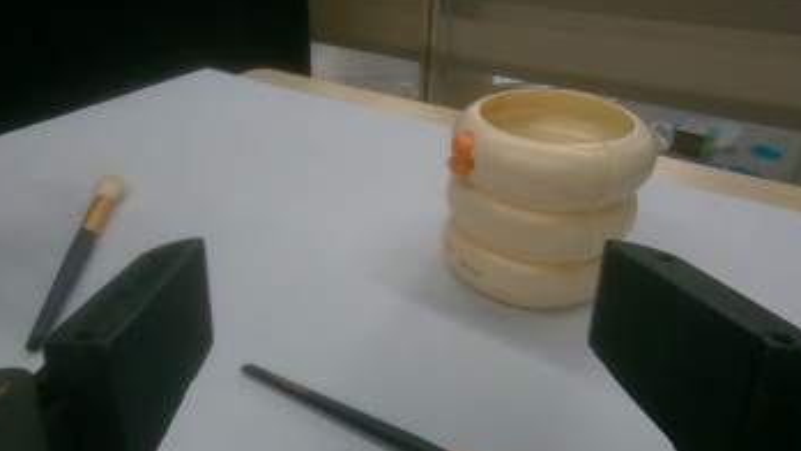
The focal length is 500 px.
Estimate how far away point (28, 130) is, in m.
0.504
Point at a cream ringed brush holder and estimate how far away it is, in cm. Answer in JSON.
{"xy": [553, 159], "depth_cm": 22.5}
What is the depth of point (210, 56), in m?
1.172
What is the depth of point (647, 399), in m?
0.084
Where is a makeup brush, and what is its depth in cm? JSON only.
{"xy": [392, 433], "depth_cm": 21.4}
